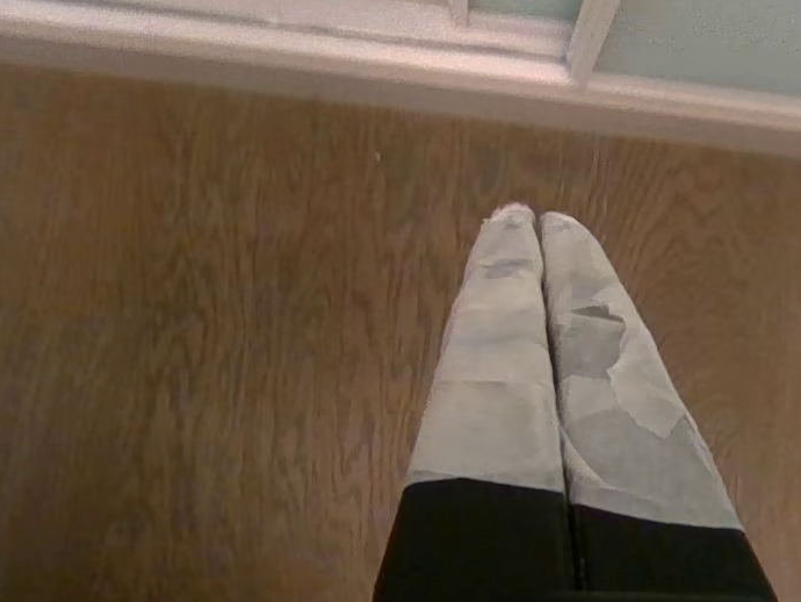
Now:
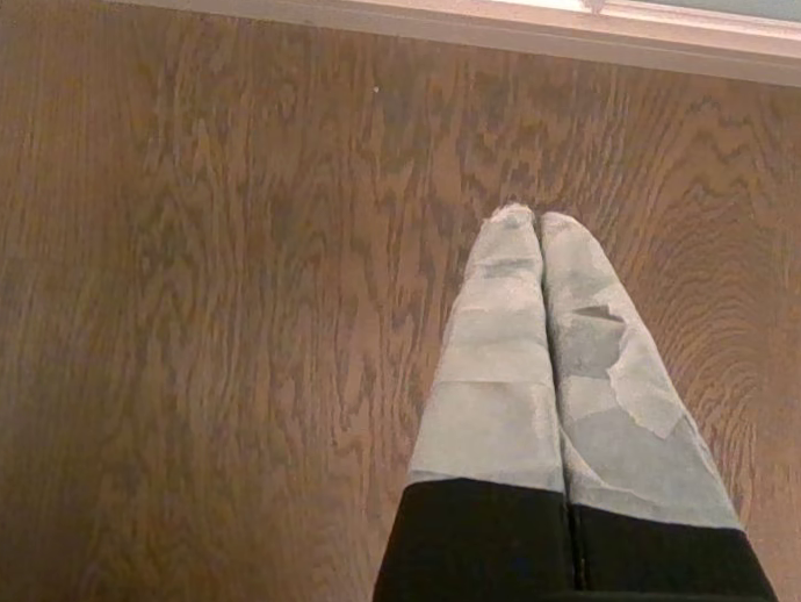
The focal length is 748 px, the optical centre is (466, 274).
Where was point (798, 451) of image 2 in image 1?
[782, 496]
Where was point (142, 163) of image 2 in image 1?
[158, 223]
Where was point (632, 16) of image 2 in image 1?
[615, 88]
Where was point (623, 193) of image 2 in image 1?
[608, 251]
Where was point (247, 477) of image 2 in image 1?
[250, 523]
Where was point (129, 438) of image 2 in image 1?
[136, 486]
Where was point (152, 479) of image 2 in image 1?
[157, 526]
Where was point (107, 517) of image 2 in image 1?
[111, 565]
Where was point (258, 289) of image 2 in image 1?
[264, 341]
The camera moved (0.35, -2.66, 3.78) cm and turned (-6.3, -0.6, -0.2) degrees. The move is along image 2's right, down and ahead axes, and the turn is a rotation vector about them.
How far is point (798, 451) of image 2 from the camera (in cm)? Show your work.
In image 1: (782, 496)
Lens distortion: small
With the camera's turn undone = (782, 496) rotated by (6.3, 0.6, 0.2) degrees = (782, 411)
Shift in y = 411 - 451 = -40 px
Pixels from centre = 411 - 274 = 137 px
Depth = (focal length * move down - pixels from centre * move ahead) / shift = (748 * (-2.66) - 137 * 3.78) / (-40) = (-1989.68 - 517.86) / (-40) = -2507.54 / (-40) = 62.7 cm
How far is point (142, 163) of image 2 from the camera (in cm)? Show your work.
In image 1: (158, 223)
Lens distortion: small
With the camera's turn undone = (158, 223) rotated by (6.3, 0.6, 0.2) degrees = (163, 139)
Shift in y = 139 - 163 = -24 px
Pixels from centre = 139 - 274 = -135 px
Depth = (focal length * move down - pixels from centre * move ahead) / shift = (748 * (-2.66) - (-135) * 3.78) / (-24) = (-1989.68 - (-510.3)) / (-24) = -1479.38 / (-24) = 61.6 cm
